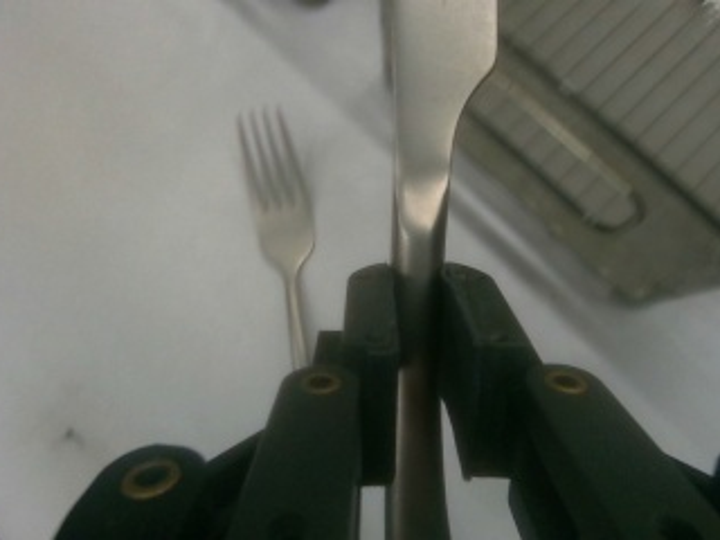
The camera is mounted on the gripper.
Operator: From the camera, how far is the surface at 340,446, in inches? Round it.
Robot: ~2 in
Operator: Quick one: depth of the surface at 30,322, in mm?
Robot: ~209 mm
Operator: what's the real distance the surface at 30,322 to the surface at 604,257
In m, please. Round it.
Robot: ~0.23 m
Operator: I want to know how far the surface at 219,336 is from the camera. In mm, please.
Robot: ~202 mm
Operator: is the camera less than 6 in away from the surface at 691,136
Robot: no
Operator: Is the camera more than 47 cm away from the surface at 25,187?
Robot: no
